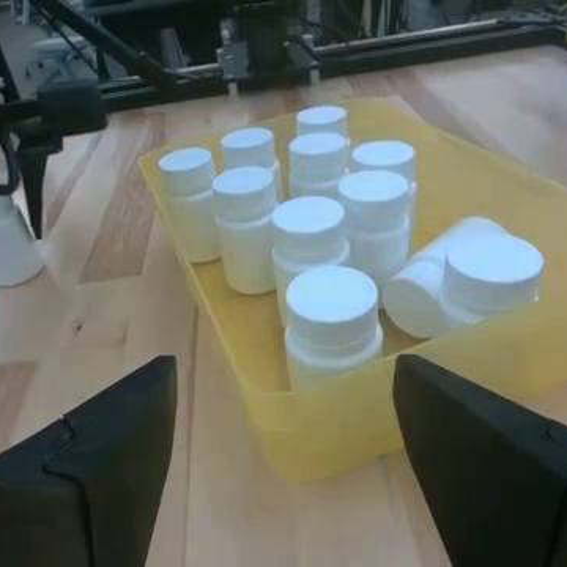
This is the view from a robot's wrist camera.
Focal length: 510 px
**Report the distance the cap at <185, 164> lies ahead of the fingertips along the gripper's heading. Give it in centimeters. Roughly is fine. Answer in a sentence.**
To be level with the cap at <185, 164>, the gripper must still advance 24 centimeters.

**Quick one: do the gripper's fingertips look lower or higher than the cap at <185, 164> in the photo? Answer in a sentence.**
The gripper's fingertips are lower in the photo.

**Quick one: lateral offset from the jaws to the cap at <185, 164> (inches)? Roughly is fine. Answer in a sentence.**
I need to move sideways to line up with the cap at <185, 164>, and the move is 2 inches to the left.

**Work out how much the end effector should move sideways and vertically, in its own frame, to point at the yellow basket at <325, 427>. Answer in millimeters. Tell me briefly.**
Move 21 millimeters to the right and 61 millimeters down.

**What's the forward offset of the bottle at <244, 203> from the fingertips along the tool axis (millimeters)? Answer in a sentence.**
The fingertips would come level with the bottle at <244, 203> after a forward move of 187 millimeters.

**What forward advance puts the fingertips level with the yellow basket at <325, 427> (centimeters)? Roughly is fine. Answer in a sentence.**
The gripper's remaining advance to be level with the yellow basket at <325, 427> is 6 centimeters.

